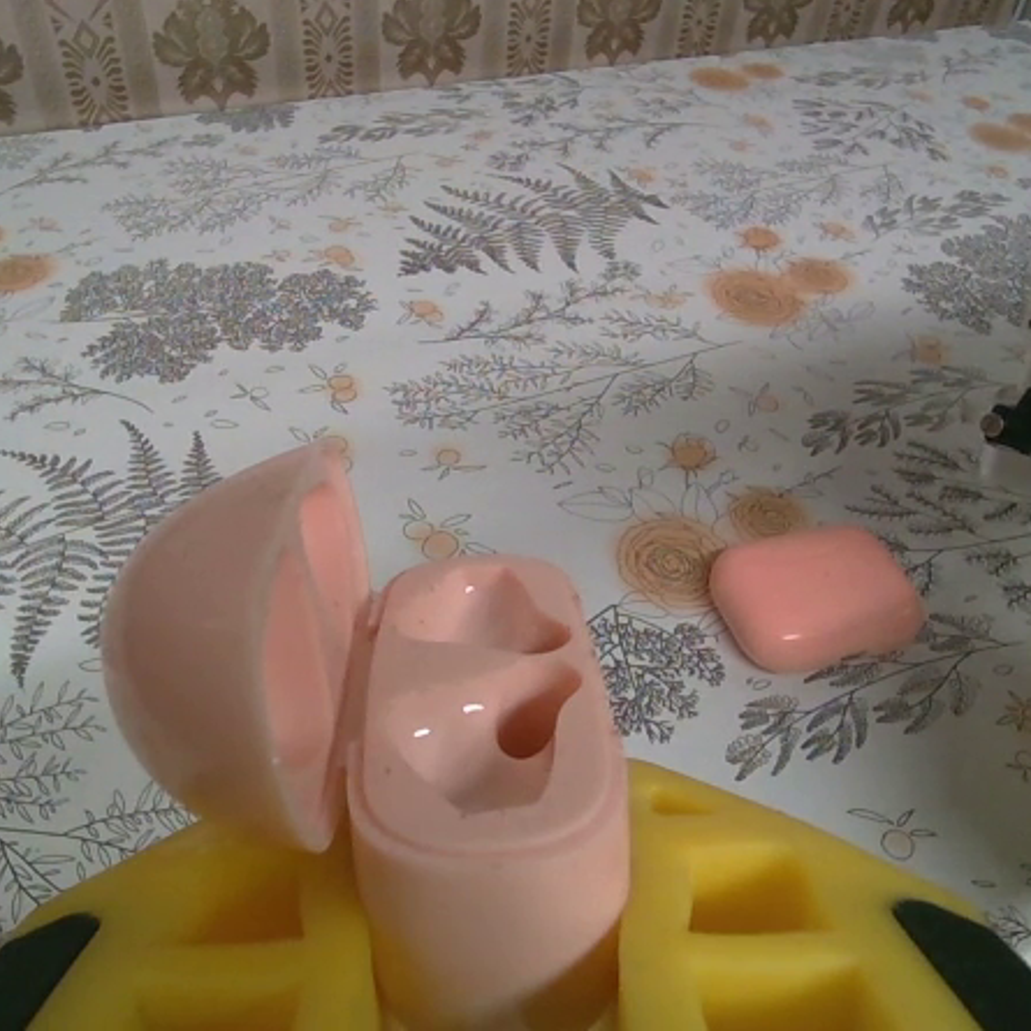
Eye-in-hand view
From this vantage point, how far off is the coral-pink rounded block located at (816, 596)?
approximately 27cm
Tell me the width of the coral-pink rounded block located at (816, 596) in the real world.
approximately 6cm
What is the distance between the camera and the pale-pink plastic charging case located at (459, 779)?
approximately 7cm
